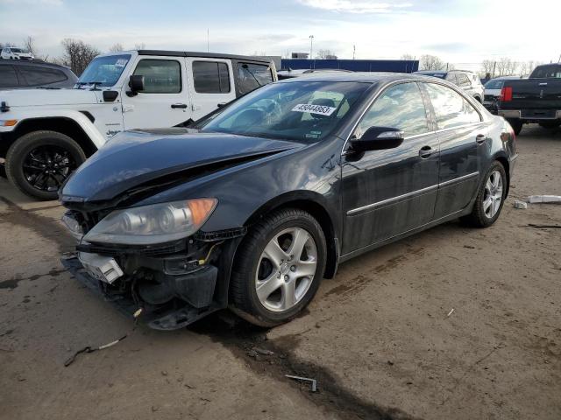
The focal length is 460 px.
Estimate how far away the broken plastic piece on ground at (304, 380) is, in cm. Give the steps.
Endpoints: (285, 374), (316, 391)
True size ≈ 18.6 cm
Size in the image = √((316 − 285)² + (391 − 374)²) = 35 px
Depth = focal length × true size ÷ size in the image = 460 × 18.6 ÷ 35 = 244.5 cm
